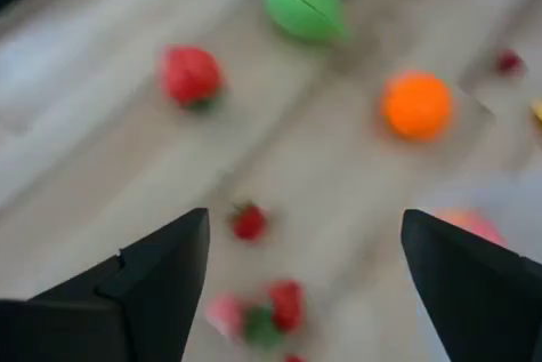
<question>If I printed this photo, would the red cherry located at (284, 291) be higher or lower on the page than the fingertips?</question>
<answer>Lower.</answer>
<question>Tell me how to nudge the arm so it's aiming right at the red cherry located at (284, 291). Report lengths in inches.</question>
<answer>0 in left, 4 in down.</answer>
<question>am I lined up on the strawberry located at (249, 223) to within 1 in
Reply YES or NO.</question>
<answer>NO.</answer>
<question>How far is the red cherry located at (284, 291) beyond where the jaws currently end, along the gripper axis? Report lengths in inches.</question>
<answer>4 in.</answer>
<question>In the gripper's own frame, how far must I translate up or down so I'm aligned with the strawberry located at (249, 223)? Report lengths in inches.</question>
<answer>3 in down.</answer>
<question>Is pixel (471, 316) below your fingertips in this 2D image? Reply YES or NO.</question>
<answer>YES.</answer>
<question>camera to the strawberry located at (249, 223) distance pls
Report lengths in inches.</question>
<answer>10 in.</answer>
